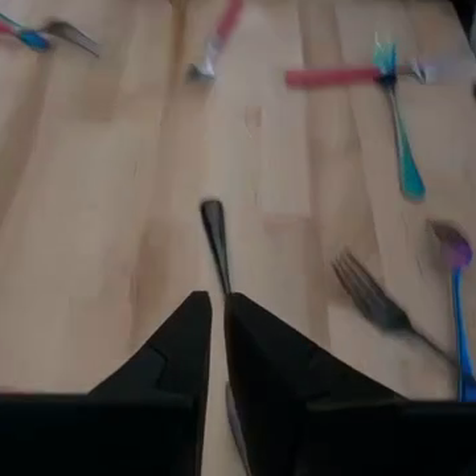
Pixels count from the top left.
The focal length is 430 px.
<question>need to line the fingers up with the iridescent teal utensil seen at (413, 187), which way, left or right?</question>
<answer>right</answer>
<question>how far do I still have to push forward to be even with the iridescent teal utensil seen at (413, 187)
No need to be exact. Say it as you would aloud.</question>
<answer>twenty-seven centimetres</answer>
